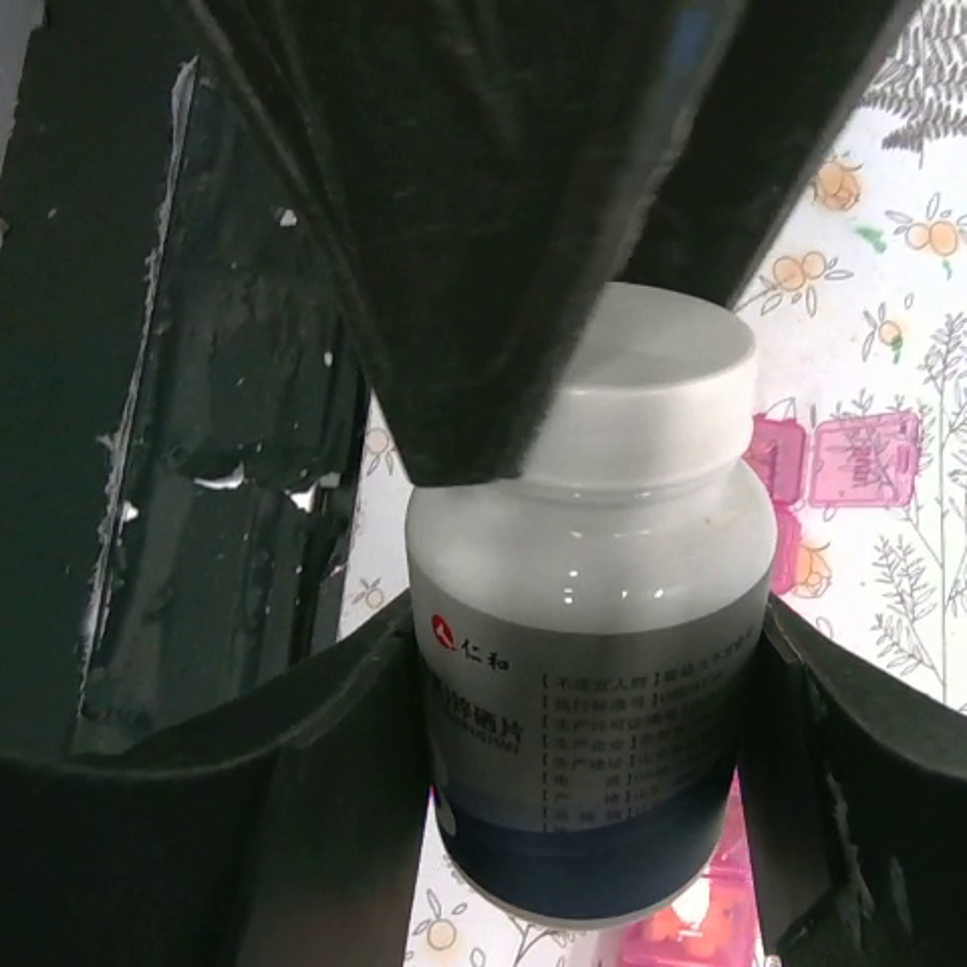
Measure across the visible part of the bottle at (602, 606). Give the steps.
True span ≈ 4.6 cm
Opposite edges: (415, 621), (766, 594)
Apparent span = √((766 - 415)² + (621 - 594)²) = 352 px
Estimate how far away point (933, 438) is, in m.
0.279
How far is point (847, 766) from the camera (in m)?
0.078
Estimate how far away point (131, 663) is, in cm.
25.1
